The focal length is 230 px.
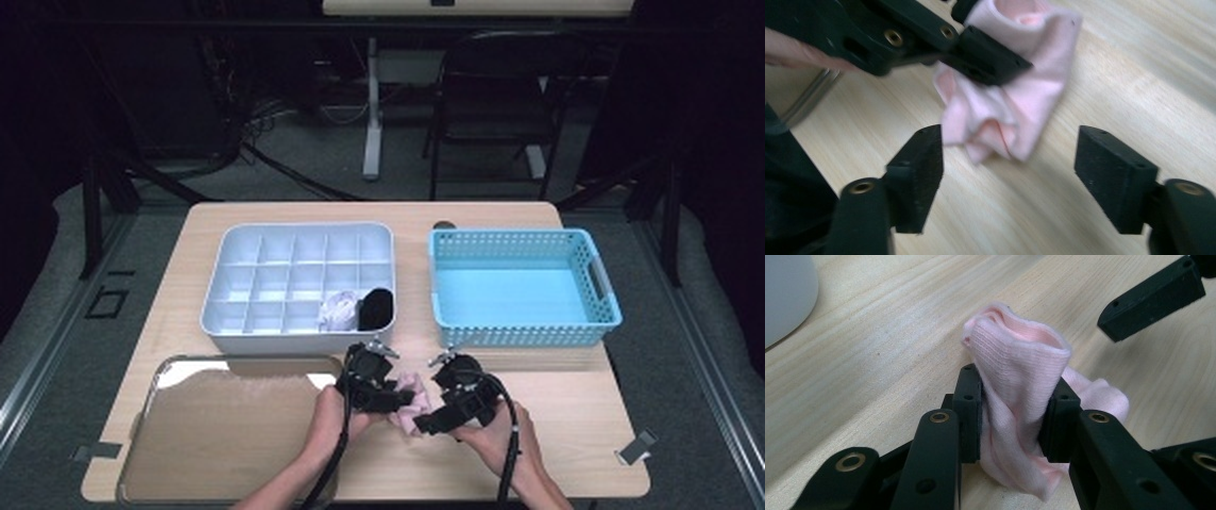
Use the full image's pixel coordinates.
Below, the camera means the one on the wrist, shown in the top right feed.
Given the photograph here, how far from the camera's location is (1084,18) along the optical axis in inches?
5.30

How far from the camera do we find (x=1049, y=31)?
0.094 m

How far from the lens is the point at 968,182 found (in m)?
0.140

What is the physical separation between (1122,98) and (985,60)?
0.259 ft

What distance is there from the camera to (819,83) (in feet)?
0.569

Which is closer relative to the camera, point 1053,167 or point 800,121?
point 1053,167

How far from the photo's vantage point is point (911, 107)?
0.155 m

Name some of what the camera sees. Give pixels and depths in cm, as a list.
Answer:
- sock (1015, 100): 10.6 cm

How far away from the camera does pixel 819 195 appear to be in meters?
0.190

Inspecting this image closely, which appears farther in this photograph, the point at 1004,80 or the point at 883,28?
the point at 1004,80

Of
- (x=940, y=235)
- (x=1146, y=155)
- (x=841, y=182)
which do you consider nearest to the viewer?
(x=1146, y=155)

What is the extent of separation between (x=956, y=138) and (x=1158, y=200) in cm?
8.9

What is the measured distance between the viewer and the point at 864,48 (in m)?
0.076

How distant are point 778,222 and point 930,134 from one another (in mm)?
189

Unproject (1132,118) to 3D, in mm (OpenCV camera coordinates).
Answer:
(76, -5, 122)

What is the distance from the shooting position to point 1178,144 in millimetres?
116

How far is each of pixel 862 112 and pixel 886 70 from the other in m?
0.100

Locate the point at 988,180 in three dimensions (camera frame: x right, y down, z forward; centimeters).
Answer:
(-0.1, 3.1, 13.7)
